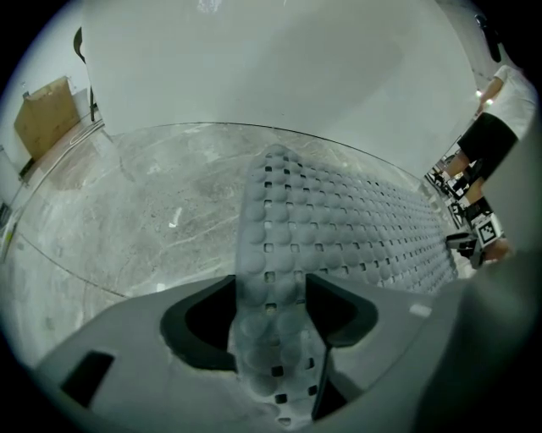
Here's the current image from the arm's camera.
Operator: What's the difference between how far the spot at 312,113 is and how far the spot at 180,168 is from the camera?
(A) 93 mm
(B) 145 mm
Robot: (A) 93 mm
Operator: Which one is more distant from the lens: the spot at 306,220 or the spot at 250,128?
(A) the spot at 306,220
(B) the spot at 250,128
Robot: (B) the spot at 250,128
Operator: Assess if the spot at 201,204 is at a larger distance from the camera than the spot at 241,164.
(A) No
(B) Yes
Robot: (A) No
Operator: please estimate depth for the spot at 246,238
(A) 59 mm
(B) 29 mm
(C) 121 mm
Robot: (C) 121 mm
